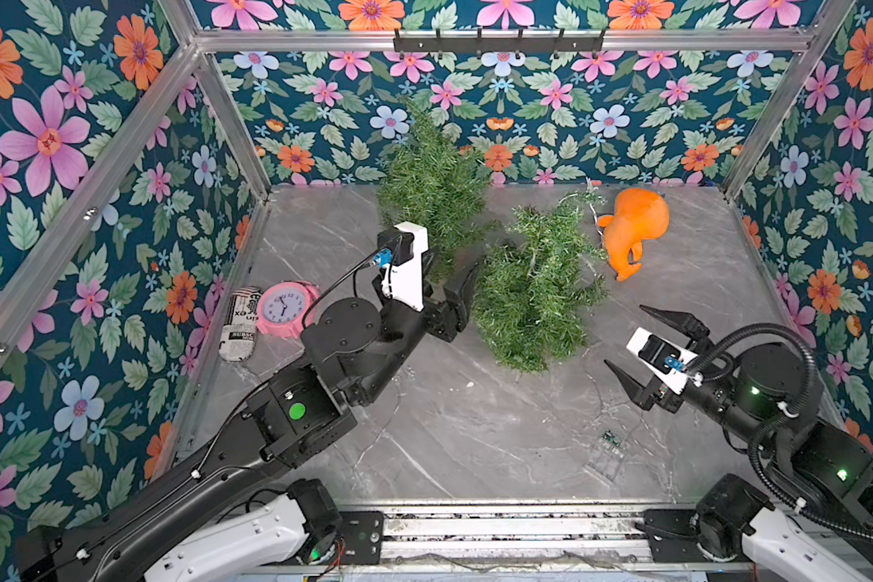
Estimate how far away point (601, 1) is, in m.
0.909
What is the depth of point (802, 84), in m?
1.008
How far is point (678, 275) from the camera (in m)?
1.087
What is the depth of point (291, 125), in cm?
112.4
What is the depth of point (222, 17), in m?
0.930
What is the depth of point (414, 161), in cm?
83.4
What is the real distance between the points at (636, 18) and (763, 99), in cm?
37.2
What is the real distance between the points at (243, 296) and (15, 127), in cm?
47.7
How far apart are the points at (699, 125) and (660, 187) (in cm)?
18.1
